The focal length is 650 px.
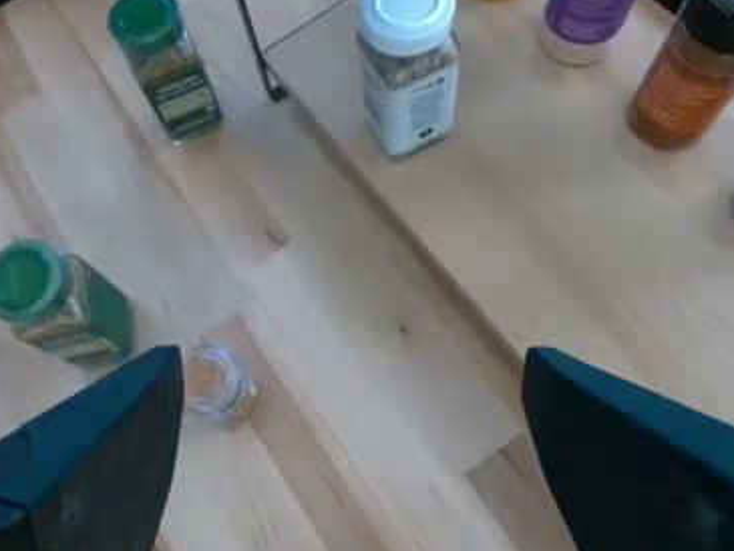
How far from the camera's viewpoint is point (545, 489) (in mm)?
375

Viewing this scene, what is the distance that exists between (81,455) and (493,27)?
0.42m

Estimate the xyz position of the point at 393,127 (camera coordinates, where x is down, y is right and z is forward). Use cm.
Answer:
(-8.3, 1.3, 36.8)

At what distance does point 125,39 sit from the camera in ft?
1.21

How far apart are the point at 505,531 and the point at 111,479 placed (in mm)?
333

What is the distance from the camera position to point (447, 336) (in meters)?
0.41

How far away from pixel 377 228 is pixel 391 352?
84 millimetres

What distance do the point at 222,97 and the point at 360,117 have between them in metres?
0.13

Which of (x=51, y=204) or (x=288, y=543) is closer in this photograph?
(x=288, y=543)

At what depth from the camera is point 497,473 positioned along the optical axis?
0.38 meters

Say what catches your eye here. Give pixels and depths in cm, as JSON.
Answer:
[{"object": "shelf", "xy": [586, 332], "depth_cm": 36.0}]

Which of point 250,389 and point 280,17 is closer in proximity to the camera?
point 250,389

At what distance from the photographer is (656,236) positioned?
0.38 meters

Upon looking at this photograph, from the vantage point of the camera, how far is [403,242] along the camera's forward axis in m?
0.43

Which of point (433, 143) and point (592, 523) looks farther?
point (433, 143)

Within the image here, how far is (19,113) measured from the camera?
483 mm

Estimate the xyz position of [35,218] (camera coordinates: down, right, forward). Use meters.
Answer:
(-0.042, -0.242, 0.449)

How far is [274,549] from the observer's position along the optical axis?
0.37 m
